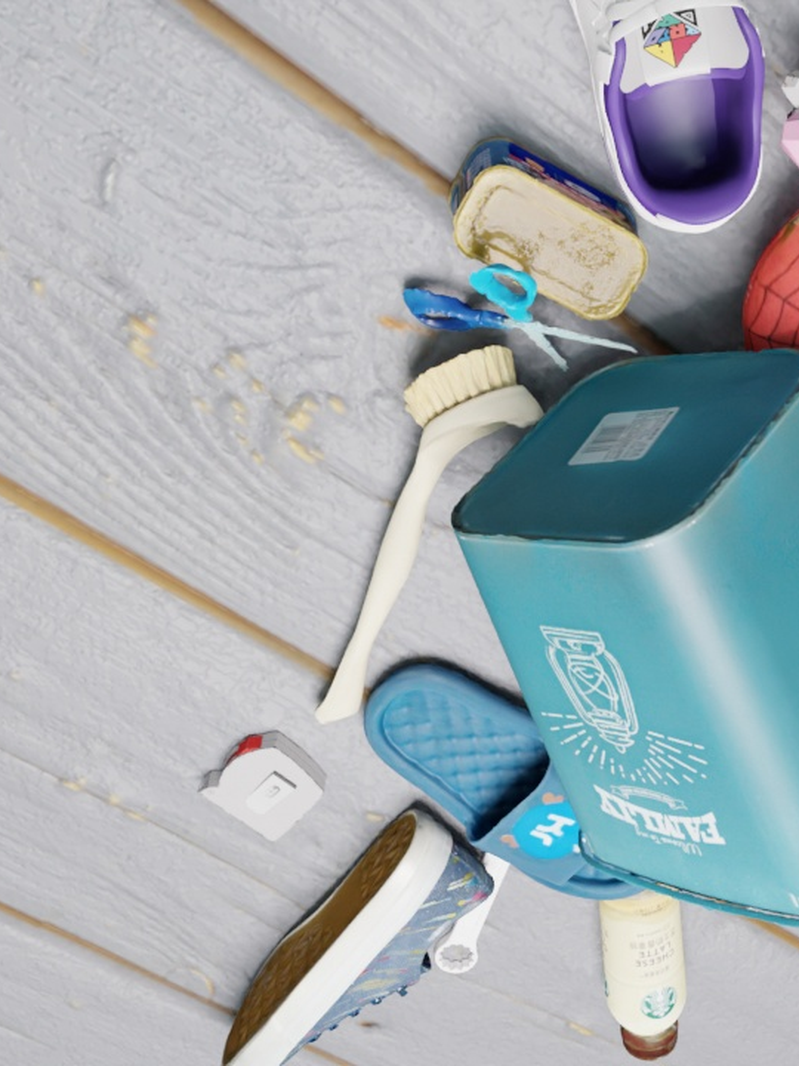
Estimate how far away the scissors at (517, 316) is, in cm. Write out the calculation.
Edges: (419, 288), (634, 354)
True size across the line of sight ≈ 11.5 cm
Apparent size = √((634 - 419)² + (354 - 288)²) = 225 px
Focal length ≈ 1360 px
Distance from the camera = focal length · true size / apparent size = 1360 · 11.5 / 225 = 69.5 cm
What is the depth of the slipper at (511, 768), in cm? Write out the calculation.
Edges: (389, 670), (632, 895)
True size across the line of sight ≈ 20.3 cm
Apparent size = √((632 - 389)² + (895 - 670)²) = 331 px
Distance from the camera = focal length · true size / apparent size = 1360 · 20.3 / 331 = 83.4 cm
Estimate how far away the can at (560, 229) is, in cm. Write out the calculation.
Edges: (454, 180), (641, 280)
True size across the line of sight ≈ 10.7 cm
Apparent size = √((641 - 454)² + (280 - 180)²) = 212 px
Distance from the camera = focal length · true size / apparent size = 1360 · 10.7 / 212 = 68.6 cm
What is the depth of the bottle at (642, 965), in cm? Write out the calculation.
Edges: (638, 894), (650, 1059)
True size across the line of sight ≈ 11.3 cm
Apparent size = √((650 - 638)² + (1059 - 894)²) = 165 px
Distance from the camera = focal length · true size / apparent size = 1360 · 11.3 / 165 = 93.1 cm
